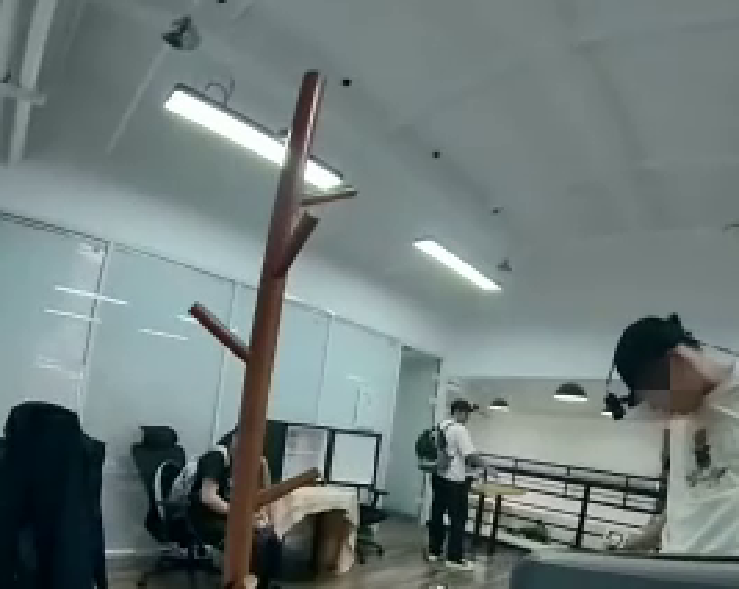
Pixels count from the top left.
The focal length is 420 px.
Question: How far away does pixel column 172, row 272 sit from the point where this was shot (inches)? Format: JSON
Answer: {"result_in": 120.5}

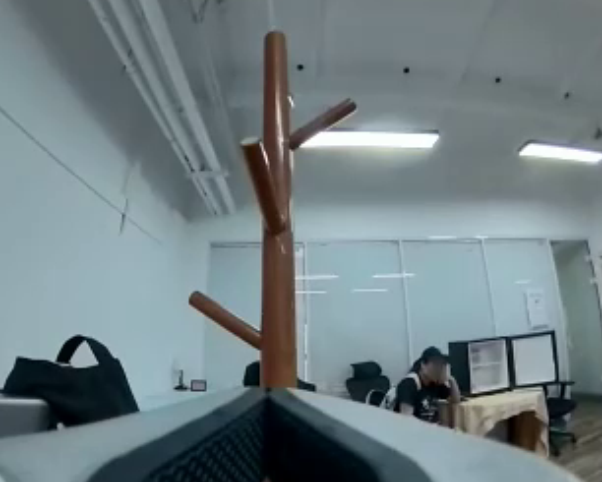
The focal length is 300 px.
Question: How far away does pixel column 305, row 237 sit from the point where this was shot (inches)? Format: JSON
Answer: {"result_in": 123.9}

